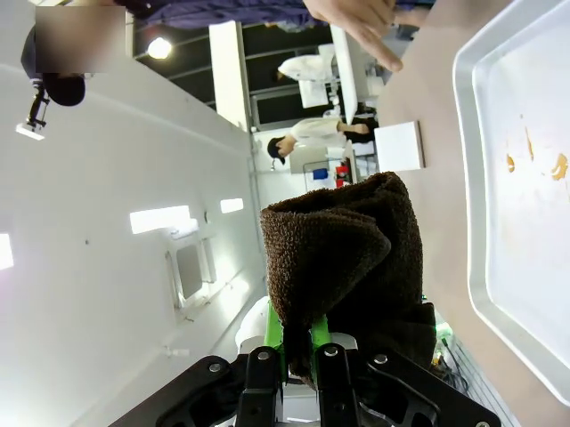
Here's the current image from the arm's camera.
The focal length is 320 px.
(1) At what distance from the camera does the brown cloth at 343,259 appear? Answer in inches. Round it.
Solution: 5 inches
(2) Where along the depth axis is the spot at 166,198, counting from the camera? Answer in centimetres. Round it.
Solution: 314 centimetres
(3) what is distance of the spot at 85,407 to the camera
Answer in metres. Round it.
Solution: 1.55 metres
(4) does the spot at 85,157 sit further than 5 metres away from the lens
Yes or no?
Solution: no
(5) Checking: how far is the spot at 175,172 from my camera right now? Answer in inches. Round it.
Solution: 135 inches
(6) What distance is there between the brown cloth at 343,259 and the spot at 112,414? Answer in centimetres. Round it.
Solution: 244 centimetres
